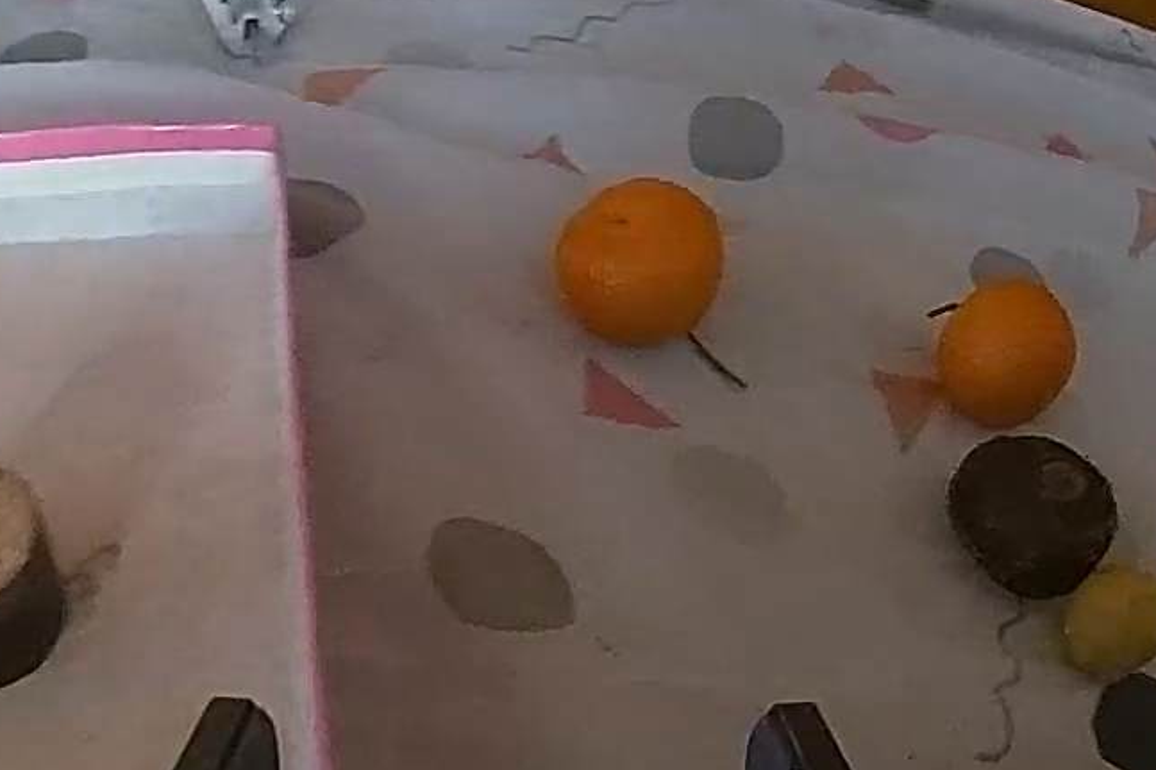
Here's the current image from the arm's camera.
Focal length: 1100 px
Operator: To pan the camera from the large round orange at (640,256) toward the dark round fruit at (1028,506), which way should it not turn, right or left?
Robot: left
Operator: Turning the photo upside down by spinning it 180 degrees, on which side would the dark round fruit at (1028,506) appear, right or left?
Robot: left
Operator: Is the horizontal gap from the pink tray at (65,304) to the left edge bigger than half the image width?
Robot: no
